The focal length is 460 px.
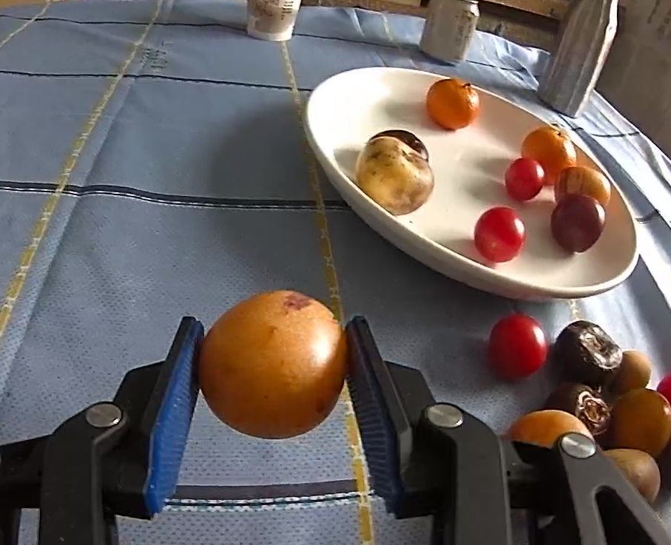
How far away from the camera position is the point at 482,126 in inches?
14.91

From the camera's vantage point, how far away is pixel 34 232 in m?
0.202

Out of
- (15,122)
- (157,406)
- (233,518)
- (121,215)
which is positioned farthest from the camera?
(15,122)

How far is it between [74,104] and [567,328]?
368 millimetres

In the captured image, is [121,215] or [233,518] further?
[121,215]

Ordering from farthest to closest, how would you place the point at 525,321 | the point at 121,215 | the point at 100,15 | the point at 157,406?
the point at 100,15 > the point at 121,215 > the point at 525,321 > the point at 157,406

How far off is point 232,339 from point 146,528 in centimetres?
8.8

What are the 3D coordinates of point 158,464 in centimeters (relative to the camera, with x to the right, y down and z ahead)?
(-3.0, 3.5, 7.1)

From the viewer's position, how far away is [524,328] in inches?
7.99

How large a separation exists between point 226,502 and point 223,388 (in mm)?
72

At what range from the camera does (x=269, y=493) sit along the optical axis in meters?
0.153

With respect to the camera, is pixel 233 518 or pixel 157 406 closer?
pixel 157 406

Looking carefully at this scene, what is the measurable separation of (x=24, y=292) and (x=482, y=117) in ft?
1.239

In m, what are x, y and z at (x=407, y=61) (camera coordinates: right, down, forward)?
(0.092, -0.249, 0.499)

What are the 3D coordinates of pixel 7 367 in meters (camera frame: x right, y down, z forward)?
(-0.135, 0.045, 0.152)

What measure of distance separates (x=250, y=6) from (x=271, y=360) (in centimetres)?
46.6

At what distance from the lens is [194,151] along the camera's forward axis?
0.280 metres

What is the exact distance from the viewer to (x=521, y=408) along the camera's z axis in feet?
0.664

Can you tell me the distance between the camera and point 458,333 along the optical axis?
227 mm

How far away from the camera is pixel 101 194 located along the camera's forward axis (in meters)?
0.233

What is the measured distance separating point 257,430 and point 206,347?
24 mm

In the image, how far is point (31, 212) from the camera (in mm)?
211

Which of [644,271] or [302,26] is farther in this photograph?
[302,26]
